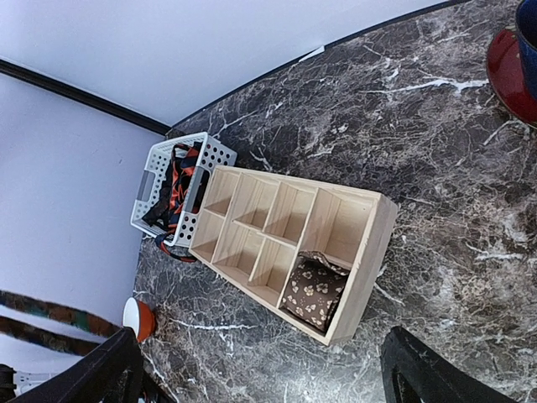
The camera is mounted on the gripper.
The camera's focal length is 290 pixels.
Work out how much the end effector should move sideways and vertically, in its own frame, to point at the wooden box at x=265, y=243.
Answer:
right: 0.005 metres; down: 0.125 metres
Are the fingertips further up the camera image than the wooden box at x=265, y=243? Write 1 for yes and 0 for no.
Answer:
0
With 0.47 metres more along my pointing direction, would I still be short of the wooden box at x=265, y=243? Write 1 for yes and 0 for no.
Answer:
0
